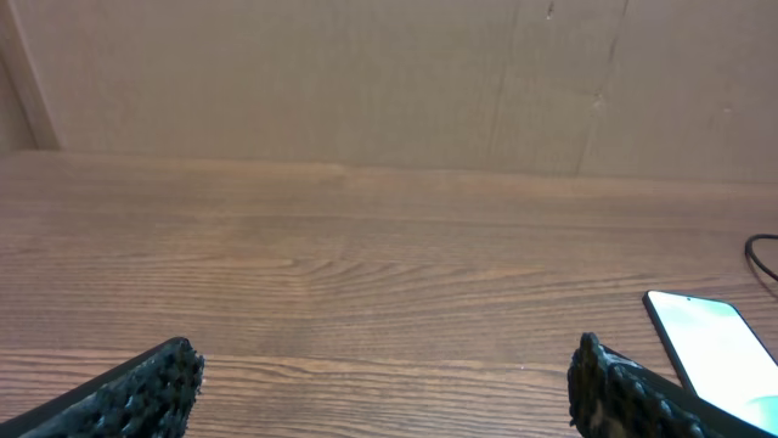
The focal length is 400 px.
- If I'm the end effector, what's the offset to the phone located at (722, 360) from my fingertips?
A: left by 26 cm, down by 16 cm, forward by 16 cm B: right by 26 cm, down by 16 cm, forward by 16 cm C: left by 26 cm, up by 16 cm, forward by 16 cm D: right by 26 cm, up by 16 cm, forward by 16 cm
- B
